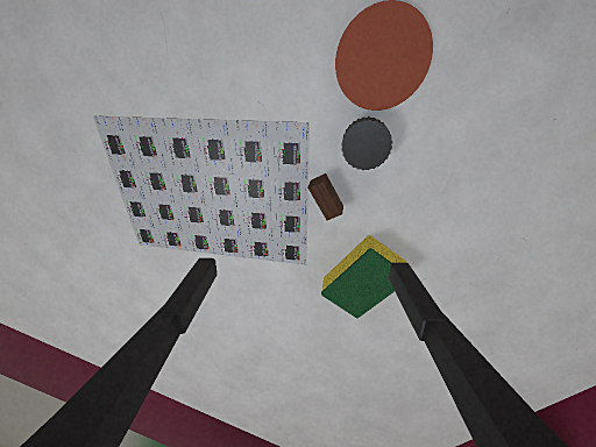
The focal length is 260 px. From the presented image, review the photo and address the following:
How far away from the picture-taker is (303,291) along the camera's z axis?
433 mm

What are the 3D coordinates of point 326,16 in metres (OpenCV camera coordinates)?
(0.028, -0.201, 0.252)

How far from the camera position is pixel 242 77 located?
29.2 cm

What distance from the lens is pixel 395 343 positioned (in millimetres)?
452

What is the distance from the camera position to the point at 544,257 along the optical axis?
0.33 meters

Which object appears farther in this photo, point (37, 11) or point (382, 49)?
point (37, 11)

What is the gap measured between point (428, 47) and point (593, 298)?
1.272 ft

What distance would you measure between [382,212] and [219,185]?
0.23 m

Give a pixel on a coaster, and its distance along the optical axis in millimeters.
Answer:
(384, 55), 254 millimeters

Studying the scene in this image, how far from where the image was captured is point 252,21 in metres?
0.27

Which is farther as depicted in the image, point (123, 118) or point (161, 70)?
point (123, 118)

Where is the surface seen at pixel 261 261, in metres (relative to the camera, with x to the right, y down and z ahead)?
(-0.059, 0.061, 0.419)

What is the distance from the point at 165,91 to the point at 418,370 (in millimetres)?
597

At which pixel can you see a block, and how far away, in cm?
(326, 197), 31.2 cm

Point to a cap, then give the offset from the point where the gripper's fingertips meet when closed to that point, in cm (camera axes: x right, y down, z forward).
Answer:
(367, 143), offset (7.2, -10.4, 16.7)

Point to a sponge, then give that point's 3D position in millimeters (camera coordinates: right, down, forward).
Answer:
(361, 277), at (85, 73, 348)

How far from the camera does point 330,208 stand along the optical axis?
0.32 m

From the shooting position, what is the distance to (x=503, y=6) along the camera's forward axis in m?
0.23

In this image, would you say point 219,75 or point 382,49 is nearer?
point 382,49

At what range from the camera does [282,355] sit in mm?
531

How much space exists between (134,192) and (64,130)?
0.397 ft
